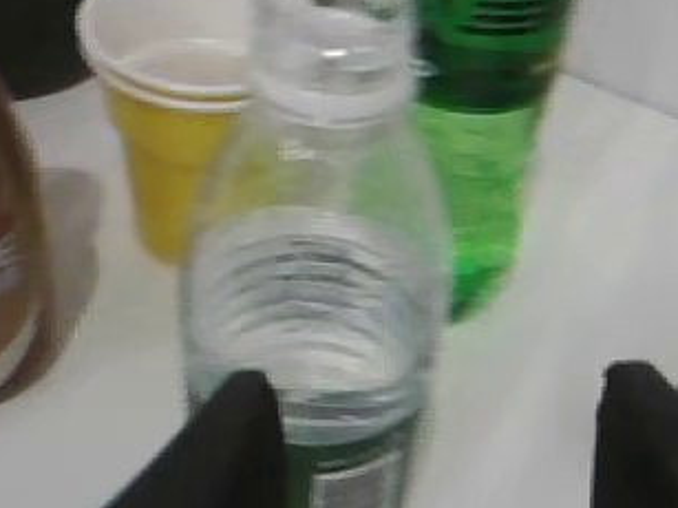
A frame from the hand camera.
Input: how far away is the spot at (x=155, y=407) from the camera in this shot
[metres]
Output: It's about 0.352 meters away.
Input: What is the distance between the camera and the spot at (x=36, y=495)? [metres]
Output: I'd estimate 0.327 meters.
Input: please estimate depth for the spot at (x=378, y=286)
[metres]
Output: Depth: 0.215 meters.
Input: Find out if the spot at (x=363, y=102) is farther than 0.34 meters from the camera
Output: no
